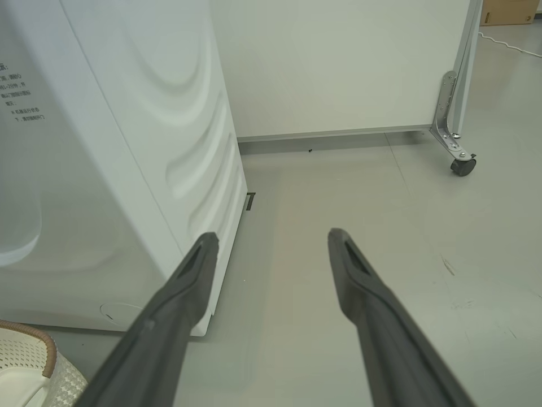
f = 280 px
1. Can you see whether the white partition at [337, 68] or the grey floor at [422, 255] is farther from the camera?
the white partition
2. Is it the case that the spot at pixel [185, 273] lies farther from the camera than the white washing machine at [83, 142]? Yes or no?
no
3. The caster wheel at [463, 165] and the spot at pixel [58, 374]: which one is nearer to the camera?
the spot at pixel [58, 374]
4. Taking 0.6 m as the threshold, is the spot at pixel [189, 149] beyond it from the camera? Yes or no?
no
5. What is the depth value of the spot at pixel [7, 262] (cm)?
38.2 cm
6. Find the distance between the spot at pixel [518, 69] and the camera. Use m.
1.299 m
